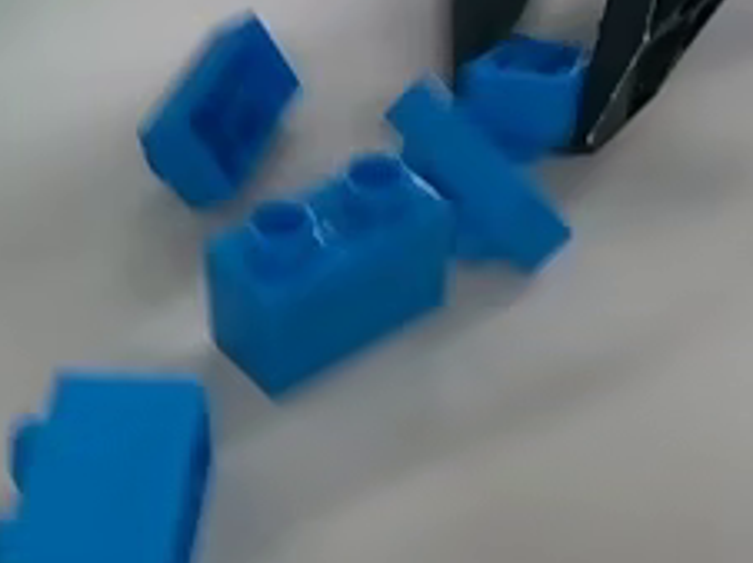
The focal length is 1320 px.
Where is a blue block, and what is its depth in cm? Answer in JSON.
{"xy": [91, 551], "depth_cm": 15.6}
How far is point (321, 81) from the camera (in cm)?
23.0
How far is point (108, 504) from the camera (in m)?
0.16
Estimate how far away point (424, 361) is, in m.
0.19
